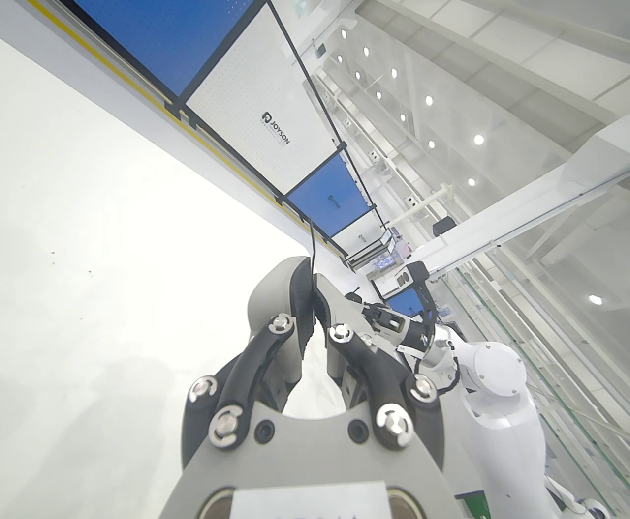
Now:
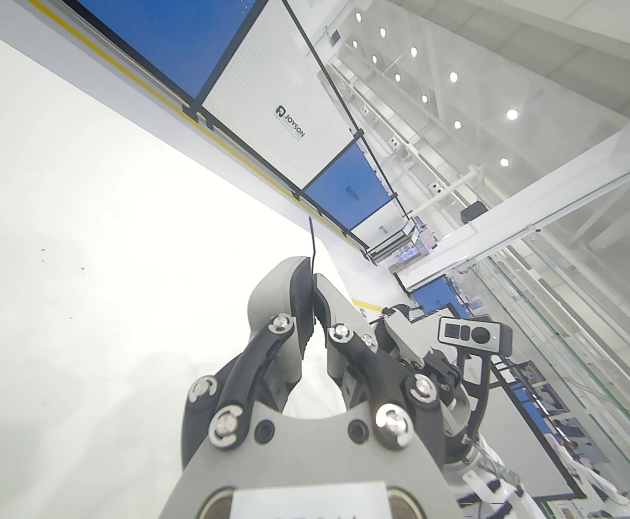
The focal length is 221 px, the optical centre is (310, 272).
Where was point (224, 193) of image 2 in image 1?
[215, 198]
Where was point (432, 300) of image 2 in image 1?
[406, 307]
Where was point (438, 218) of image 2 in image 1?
[412, 230]
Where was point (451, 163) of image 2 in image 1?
[425, 179]
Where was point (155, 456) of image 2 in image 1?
[159, 447]
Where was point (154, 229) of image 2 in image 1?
[152, 231]
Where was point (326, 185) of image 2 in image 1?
[309, 192]
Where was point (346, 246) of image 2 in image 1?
[327, 252]
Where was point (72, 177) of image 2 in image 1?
[73, 177]
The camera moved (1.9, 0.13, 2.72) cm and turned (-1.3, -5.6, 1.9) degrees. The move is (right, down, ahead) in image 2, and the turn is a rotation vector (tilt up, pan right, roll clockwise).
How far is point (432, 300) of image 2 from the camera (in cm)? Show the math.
Same point in image 1: (406, 307)
Lens distortion: small
Corrected for the turn = (406, 307) rotated by (1.3, 5.6, -1.9) degrees = (434, 300)
Parallax in x = 434 − 432 = 2 px, too small to triangulate
Depth ≈ 373.0 cm
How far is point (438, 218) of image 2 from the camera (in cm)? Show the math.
Same point in image 1: (412, 230)
Lens distortion: small
Corrected for the turn = (412, 230) rotated by (1.3, 5.6, -1.9) degrees = (438, 219)
Parallax in y = 219 − 218 = 1 px, too small to triangulate
Depth ≈ 460.4 cm
